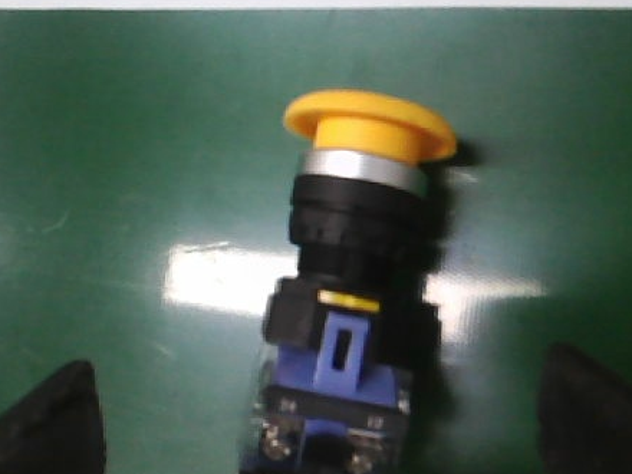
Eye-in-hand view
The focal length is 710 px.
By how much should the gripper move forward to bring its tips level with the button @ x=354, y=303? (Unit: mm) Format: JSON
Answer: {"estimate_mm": 28}
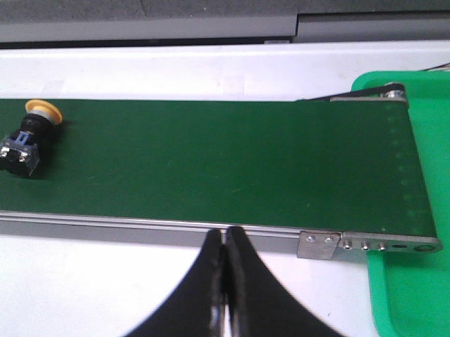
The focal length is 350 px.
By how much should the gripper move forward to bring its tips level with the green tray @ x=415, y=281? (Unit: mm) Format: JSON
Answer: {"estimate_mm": 174}
